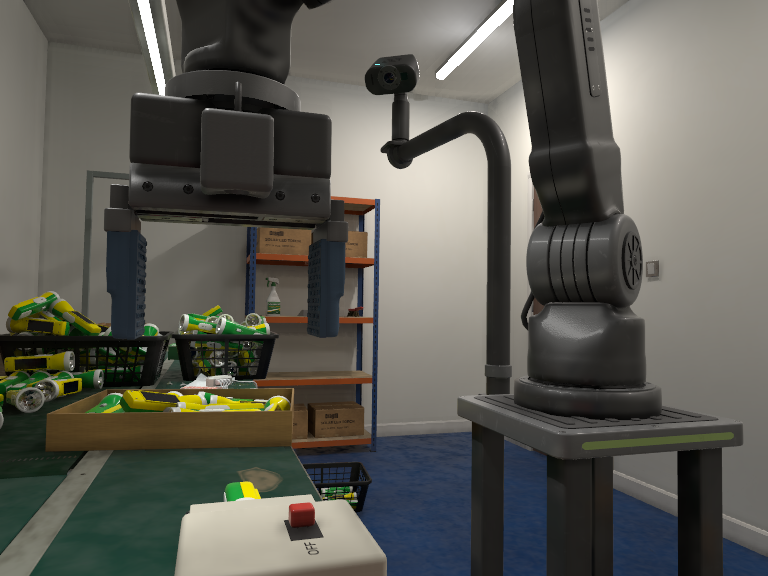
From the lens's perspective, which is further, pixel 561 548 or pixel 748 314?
pixel 748 314

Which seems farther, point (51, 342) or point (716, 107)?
point (716, 107)

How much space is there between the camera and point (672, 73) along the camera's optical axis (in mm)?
2839

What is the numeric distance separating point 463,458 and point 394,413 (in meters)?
0.820

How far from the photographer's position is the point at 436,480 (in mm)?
3245

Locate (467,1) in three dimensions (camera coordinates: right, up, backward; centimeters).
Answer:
(48.5, 166.4, -318.8)

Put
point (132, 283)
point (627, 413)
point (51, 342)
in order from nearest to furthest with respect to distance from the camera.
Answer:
1. point (132, 283)
2. point (627, 413)
3. point (51, 342)

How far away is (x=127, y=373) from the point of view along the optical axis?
1.708 m

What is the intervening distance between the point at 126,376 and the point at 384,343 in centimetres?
280.1

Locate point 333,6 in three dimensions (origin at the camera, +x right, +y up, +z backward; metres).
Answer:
(-0.300, 1.673, -3.262)

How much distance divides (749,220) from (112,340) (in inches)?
101.66

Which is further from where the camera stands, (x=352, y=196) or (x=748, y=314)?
(x=352, y=196)

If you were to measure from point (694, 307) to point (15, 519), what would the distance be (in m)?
2.816

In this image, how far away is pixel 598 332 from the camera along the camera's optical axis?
1.603ft

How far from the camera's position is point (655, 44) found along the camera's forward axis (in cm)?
295.5

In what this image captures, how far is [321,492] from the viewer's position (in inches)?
114.73

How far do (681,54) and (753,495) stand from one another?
2.123m

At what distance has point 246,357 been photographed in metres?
1.930

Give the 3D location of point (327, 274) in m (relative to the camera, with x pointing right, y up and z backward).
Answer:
(-0.030, 0.007, -0.287)

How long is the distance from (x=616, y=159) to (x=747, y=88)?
2484 mm

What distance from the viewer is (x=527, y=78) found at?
0.490 m

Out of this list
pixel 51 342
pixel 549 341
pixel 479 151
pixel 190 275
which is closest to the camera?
pixel 549 341

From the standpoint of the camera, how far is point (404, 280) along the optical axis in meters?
4.467
